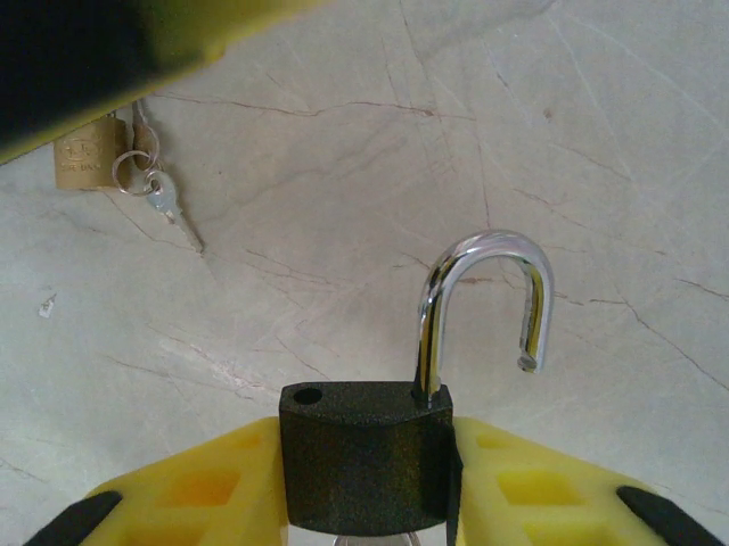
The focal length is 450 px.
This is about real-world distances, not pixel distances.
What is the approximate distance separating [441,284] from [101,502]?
0.199 ft

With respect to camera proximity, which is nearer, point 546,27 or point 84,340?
point 546,27

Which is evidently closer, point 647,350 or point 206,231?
point 647,350

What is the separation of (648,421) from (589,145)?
85 millimetres

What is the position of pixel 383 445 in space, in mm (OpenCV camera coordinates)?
(4, 29, 75)

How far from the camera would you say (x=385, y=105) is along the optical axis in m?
0.141

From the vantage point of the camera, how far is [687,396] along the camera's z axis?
0.433 feet

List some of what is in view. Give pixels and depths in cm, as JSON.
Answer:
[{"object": "pale marbled table", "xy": [342, 171], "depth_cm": 14.6}, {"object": "black padlock", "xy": [355, 438], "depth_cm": 7.5}, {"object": "chrome shackle", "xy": [484, 290], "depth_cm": 14.0}, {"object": "small key", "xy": [171, 205], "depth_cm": 15.7}, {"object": "small brass padlock", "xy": [85, 154], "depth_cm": 15.2}]

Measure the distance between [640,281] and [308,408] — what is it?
10.9 centimetres

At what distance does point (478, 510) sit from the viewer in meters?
0.058

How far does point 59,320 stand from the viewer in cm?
17.2

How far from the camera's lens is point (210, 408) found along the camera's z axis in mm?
163

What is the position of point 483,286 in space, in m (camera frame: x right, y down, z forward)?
(0.039, 0.004, 0.140)

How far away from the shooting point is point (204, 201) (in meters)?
0.156

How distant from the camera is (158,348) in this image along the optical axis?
16.5 cm

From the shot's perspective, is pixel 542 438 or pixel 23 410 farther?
pixel 23 410

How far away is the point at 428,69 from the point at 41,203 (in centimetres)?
15.0

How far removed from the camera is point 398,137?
14.1 centimetres
